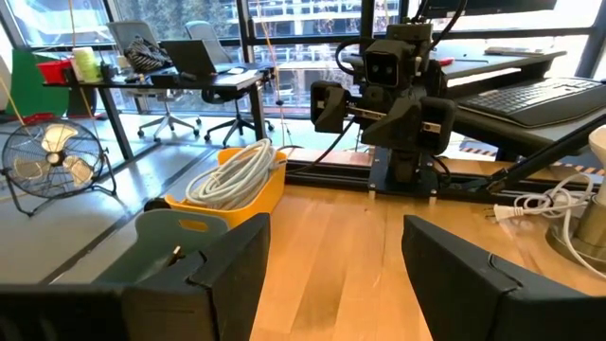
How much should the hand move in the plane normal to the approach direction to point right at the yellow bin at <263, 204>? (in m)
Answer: 0.078 m to the left, 0.155 m down
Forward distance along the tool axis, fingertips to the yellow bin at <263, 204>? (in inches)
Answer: around 13.5 in
